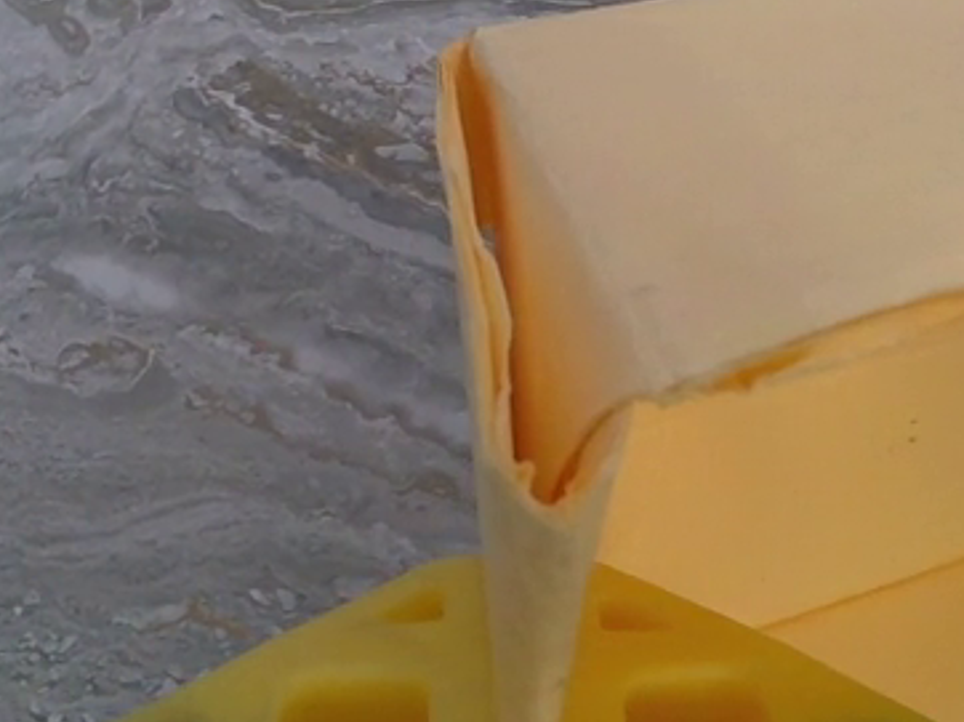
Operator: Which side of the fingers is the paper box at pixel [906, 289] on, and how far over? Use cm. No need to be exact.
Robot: right by 2
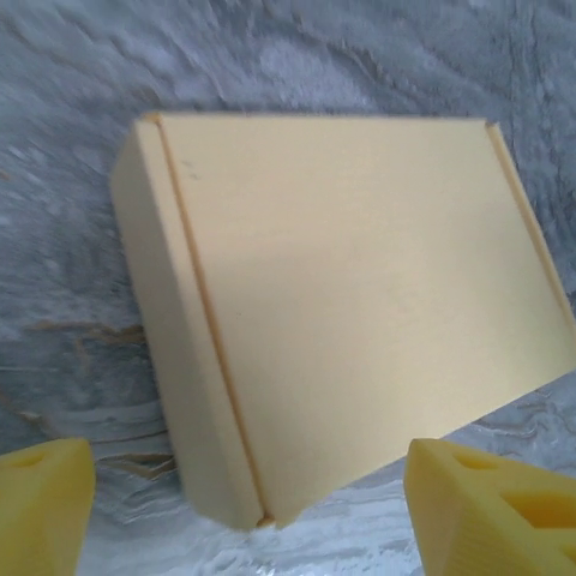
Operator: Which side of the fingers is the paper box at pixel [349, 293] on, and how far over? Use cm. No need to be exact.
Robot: right by 3
